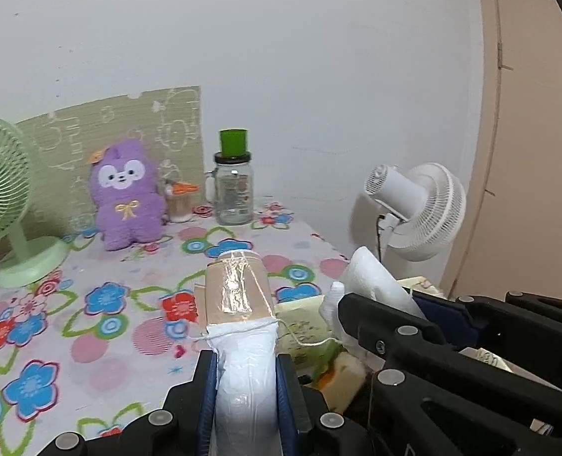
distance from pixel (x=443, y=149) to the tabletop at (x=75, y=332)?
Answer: 119.4 cm
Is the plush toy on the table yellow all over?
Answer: No, it's mostly purple.
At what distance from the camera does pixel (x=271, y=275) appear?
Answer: 45.8 cm
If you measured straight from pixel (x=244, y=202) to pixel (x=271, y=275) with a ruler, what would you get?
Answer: 19.3 cm
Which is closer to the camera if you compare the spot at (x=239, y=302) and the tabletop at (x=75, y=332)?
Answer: The spot at (x=239, y=302)
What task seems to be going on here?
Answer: You seem to be handling items in or near a bag beside the table, though the exact task isn't clear.
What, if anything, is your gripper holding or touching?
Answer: It seems to be touching a white, plastic-like wrapped item between its black fingers, but it's not clear whether it's gripping it.
